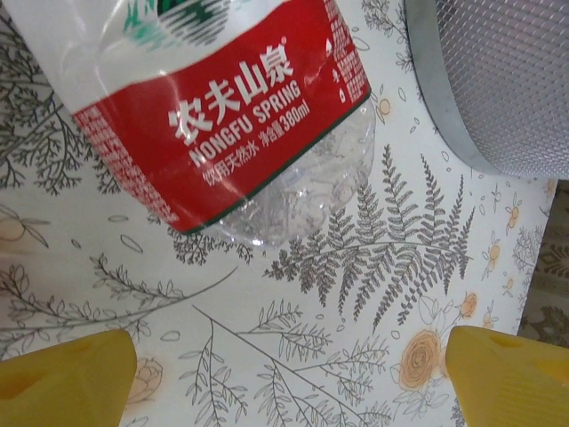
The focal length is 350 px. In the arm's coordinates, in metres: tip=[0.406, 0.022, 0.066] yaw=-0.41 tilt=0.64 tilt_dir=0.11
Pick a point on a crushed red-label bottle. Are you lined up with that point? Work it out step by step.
Crushed red-label bottle: at (206, 100)
Spot straight below the gripper: (216, 289)
Gap right in the image ≈ -0.018 m
Gap up in the image ≈ 0.063 m
Image right, in the arm's axes = (cos(yaw), sin(yaw)) = (cos(-0.41), sin(-0.41)) = (0.917, -0.399)
Image up, in the arm's axes = (-sin(yaw), cos(yaw)) = (0.399, 0.917)
Move = gap right · image right + gap up · image up = -0.018 · (0.917, -0.399) + 0.063 · (0.399, 0.917) = (0.009, 0.065) m
Goal = tip + move = (0.406, 0.022) + (0.009, 0.065) = (0.415, 0.087) m
Distance to move = √(0.009² + 0.065²) = 0.066 m
Lined up (within 0.02 m)? 0.066 ≥ 0.02, so no
